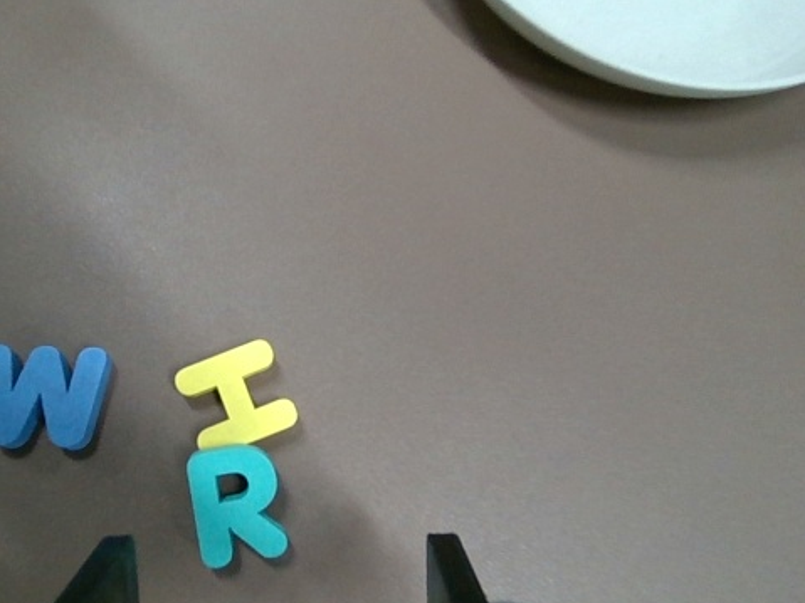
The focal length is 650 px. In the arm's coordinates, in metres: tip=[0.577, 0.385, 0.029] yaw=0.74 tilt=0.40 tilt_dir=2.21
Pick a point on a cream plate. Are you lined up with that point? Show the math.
Cream plate: at (703, 7)
Where the gripper would land: (283, 552)
Error right in the image ≈ 0.166 m
Error up in the image ≈ 0.200 m
Image right, in the arm's axes = (cos(yaw), sin(yaw)) = (cos(0.74), sin(0.74)) = (0.738, 0.674)
Image up, in the arm's axes = (-sin(yaw), cos(yaw)) = (-0.674, 0.738)
Move = error right · image right + error up · image up = 0.166 · (0.738, 0.674) + 0.200 · (-0.674, 0.738) = (-0.012, 0.259) m
Target = tip + move = (0.577, 0.385) + (-0.012, 0.259) = (0.565, 0.644) m
Distance to move = √((-0.012)² + 0.259²) = 0.259 m
Lined up (within 0.02 m)? 0.259 ≥ 0.02, so no
